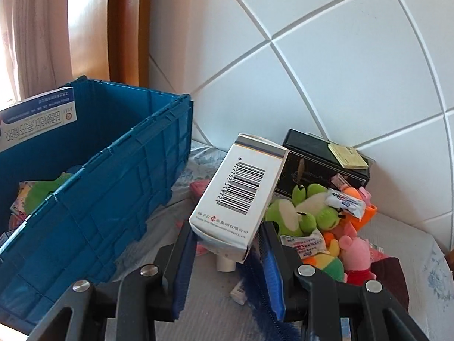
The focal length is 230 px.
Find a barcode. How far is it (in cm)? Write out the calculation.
Location: (237, 194)
Edges: (227, 181), (255, 193)
Size in pixels = sqrt((255 - 227)**2 + (193 - 181)**2) = 30 px
Physical size ~ 1.5 cm
Distance = focal length * physical size / size in pixels = 230 * 1.5 / 30 = 11.5 cm
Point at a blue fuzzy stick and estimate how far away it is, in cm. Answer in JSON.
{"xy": [280, 334], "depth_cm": 33.7}
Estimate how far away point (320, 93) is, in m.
0.639
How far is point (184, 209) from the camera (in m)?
0.646
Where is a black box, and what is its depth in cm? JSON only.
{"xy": [322, 166], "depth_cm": 62.0}
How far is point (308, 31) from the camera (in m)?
0.548
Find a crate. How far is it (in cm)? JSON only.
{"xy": [129, 137], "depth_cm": 36.6}
